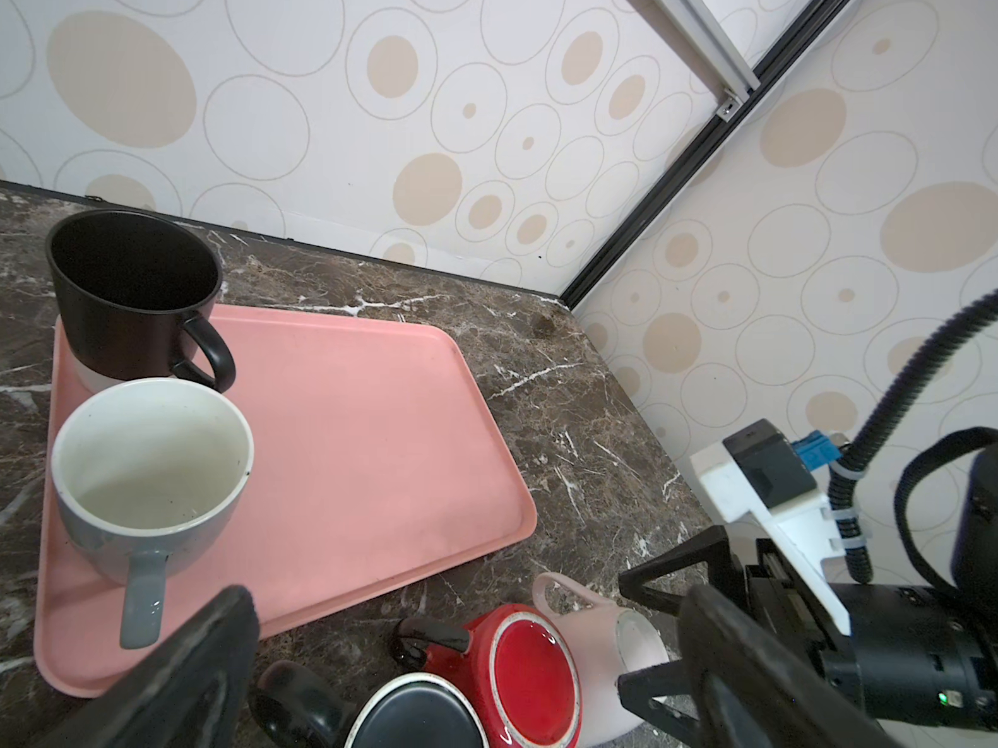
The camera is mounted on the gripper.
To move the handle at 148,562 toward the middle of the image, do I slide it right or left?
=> right
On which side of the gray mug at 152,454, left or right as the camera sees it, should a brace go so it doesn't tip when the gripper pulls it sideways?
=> right
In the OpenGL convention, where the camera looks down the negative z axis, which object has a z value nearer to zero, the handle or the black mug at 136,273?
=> the handle
